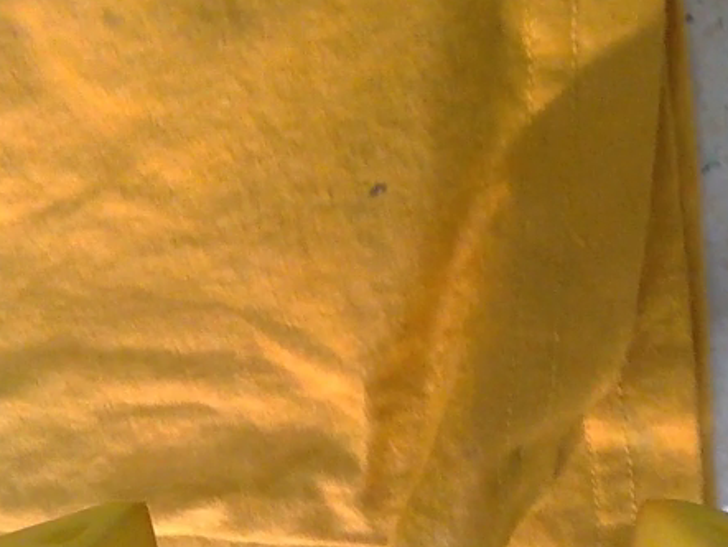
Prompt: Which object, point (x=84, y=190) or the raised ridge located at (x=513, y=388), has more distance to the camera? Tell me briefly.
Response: The farther one is point (x=84, y=190).

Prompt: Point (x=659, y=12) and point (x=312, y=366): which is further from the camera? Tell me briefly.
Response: I think point (x=312, y=366).

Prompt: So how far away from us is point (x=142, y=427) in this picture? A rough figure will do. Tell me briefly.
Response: 16 cm from the camera.

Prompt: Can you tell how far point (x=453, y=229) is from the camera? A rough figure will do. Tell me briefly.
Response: Maybe 12 cm.

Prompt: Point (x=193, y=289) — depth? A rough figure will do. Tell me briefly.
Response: That's 15 cm.

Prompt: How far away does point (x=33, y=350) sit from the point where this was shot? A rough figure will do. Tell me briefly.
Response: Roughly 16 cm.

